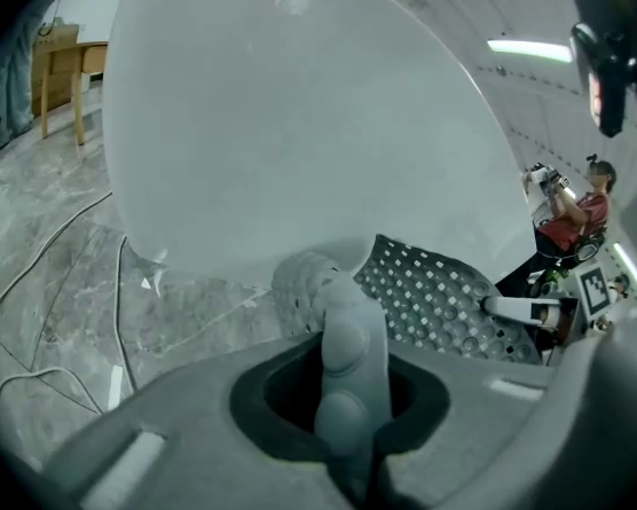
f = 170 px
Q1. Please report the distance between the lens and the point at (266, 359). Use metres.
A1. 0.076

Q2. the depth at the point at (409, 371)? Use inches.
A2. 2.4

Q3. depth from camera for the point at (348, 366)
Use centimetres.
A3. 7.9

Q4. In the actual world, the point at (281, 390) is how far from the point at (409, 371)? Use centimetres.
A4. 6.0

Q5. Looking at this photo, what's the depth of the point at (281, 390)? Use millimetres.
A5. 71

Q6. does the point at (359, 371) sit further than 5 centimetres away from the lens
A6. yes

